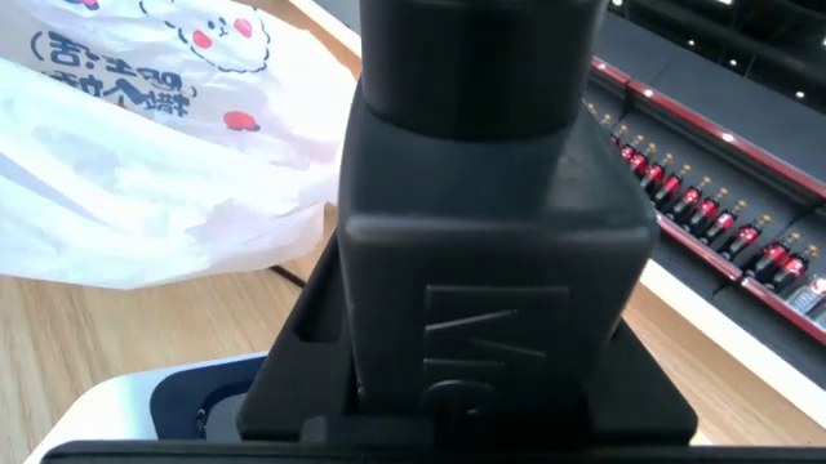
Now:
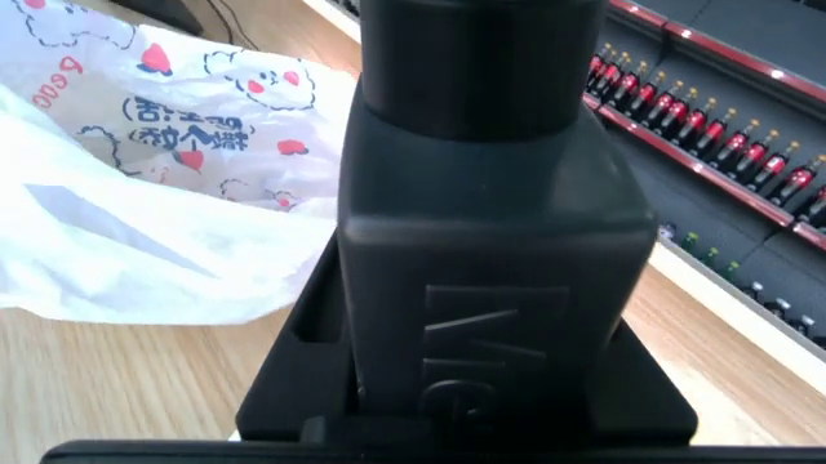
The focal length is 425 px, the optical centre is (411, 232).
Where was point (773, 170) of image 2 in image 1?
[723, 226]
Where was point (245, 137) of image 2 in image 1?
[186, 101]
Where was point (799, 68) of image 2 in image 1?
[747, 134]
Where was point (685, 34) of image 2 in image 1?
[647, 93]
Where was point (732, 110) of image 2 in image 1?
[687, 166]
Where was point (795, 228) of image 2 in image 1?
[743, 283]
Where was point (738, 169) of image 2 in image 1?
[692, 222]
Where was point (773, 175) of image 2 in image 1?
[723, 231]
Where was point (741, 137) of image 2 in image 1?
[695, 192]
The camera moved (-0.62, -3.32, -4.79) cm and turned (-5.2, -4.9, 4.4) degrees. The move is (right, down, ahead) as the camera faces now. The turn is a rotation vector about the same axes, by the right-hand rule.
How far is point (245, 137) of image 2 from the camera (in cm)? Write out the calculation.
In image 1: (186, 101)
Lens distortion: small
With the camera's turn undone = (186, 101) rotated by (5.2, 4.9, -4.4) degrees = (214, 80)
Disparity in y = 80 − 137 = -57 px
Pixels from centre = 80 − 232 = -152 px
Depth = (focal length × move down − pixels from centre × move ahead) ÷ disparity = (425 × (-3.32) − (-152) × (-4.79)) ÷ (-57) = (-1411 − 728.08) ÷ (-57) = -2139.08 ÷ (-57) = 37.5 cm
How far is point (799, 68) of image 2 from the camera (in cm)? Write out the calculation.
In image 1: (747, 134)
Lens distortion: small
With the camera's turn undone = (747, 134) rotated by (5.2, 4.9, -4.4) degrees = (811, 53)
Disparity in y = 53 − 68 = -15 px
Pixels from centre = 53 − 232 = -179 px
Depth = (focal length × move down − pixels from centre × move ahead) ÷ disparity = (425 × (-3.32) − (-179) × (-4.79)) ÷ (-15) = (-1411 − 857.41) ÷ (-15) = -2268.41 ÷ (-15) = 151.2 cm
